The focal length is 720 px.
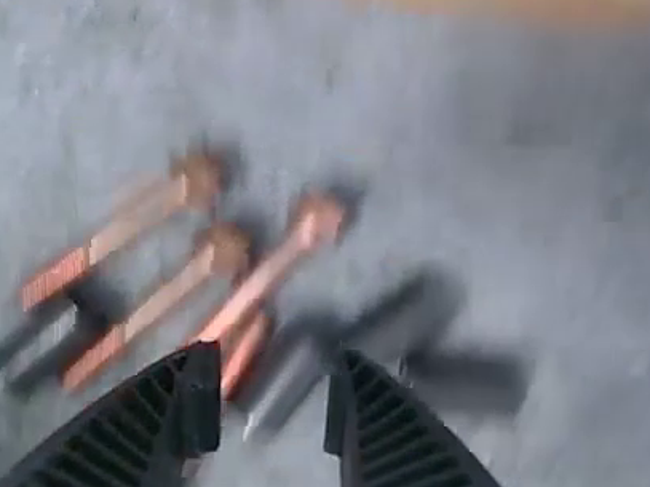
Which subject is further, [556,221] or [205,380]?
[556,221]

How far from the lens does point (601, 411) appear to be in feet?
0.744

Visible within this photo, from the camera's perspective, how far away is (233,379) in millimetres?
214

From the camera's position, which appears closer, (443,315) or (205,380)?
(205,380)

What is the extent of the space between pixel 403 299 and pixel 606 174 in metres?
0.070

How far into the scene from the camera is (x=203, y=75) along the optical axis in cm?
21.2

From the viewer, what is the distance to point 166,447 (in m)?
0.105

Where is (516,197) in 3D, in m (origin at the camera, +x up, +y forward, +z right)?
(0.014, 0.218, 0.057)

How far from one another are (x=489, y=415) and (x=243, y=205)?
0.310 ft

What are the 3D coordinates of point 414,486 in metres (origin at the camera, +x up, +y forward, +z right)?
(-0.032, 0.095, 0.012)

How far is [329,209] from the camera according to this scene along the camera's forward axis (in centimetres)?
20.2

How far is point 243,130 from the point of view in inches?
8.41

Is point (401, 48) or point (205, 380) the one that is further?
point (401, 48)

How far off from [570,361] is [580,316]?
0.046 ft

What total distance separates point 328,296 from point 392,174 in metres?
0.041

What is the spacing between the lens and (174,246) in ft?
0.714

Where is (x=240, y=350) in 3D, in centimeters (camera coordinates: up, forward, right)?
(-3.2, 21.3, -2.5)

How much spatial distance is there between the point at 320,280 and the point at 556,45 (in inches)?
3.79

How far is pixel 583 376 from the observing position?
225 millimetres

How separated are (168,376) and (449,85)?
13.2cm

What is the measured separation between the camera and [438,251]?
21.9cm
